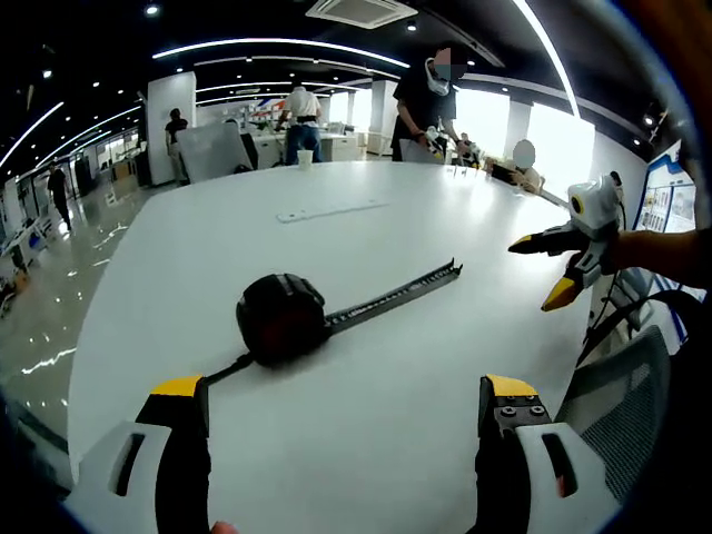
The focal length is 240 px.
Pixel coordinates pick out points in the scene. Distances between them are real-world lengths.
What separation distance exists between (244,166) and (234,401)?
1.226 m

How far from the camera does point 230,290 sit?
299mm

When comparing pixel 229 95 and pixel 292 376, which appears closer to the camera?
pixel 292 376

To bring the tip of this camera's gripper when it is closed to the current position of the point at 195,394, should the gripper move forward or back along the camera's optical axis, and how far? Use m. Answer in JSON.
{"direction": "back", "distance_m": 0.040}

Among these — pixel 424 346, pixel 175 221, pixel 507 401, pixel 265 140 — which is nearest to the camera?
pixel 507 401

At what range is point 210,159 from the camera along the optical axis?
3.124 feet

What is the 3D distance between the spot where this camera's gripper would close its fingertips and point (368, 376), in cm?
11.2

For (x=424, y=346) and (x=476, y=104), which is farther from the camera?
(x=476, y=104)

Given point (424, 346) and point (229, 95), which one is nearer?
point (424, 346)

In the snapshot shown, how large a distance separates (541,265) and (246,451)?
0.644 metres

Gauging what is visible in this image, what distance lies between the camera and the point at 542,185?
149.6 centimetres

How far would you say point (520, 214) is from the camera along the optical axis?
76.5cm

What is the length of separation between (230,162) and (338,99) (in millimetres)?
5734

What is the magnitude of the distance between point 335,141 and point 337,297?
3145 millimetres

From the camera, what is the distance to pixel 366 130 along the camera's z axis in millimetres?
5309

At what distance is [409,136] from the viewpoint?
1301 mm

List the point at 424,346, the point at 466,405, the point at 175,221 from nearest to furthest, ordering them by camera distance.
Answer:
1. the point at 466,405
2. the point at 424,346
3. the point at 175,221

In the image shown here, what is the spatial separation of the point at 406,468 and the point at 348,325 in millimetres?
169

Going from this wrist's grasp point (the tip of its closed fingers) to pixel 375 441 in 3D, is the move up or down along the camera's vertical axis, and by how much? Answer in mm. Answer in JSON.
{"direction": "down", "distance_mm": 85}

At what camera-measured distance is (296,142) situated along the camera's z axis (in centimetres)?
225.7

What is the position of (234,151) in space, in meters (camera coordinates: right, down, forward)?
(-0.649, -0.671, 1.058)

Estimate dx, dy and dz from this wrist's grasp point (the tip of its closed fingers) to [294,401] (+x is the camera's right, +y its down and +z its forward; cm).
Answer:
(-5.6, 5.8, 7.4)

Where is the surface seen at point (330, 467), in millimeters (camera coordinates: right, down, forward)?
(-17, 159, 143)

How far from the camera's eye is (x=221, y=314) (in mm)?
263

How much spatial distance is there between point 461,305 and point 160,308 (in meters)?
0.434

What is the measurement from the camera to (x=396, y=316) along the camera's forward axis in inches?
11.34

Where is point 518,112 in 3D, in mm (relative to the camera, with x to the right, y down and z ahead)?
(3577, -3441, 3178)
